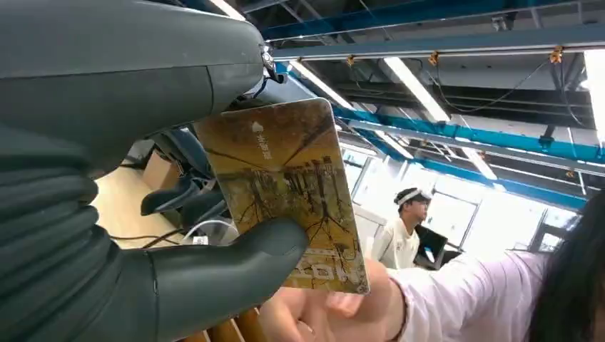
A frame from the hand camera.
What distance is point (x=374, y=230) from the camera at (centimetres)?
I'd say 63.7 centimetres.
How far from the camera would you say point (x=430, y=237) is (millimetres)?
That's 2868 millimetres.
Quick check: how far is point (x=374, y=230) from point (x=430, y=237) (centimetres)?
250.1 centimetres or so.
